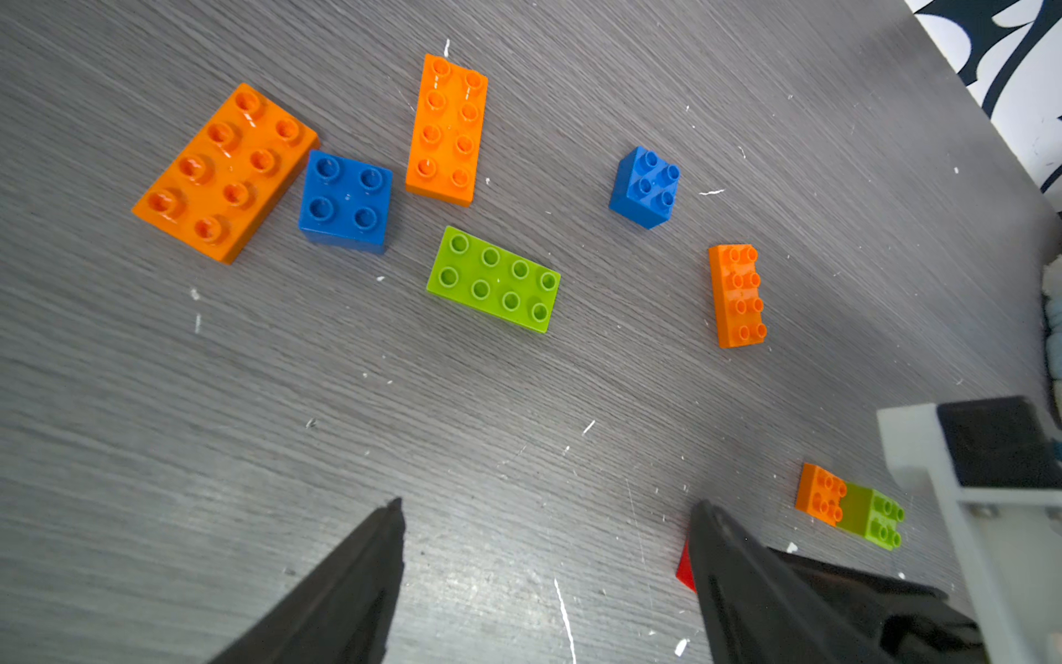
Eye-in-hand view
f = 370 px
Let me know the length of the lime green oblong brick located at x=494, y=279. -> Around 63 mm long.
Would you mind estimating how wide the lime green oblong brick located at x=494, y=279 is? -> Around 31 mm across.
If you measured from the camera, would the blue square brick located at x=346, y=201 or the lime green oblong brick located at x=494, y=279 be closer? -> The closer one is the blue square brick.
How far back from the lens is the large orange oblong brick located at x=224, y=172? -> The camera is 145 mm from the large orange oblong brick located at x=224, y=172.
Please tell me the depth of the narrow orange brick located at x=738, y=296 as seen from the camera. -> I'd estimate 246 mm.
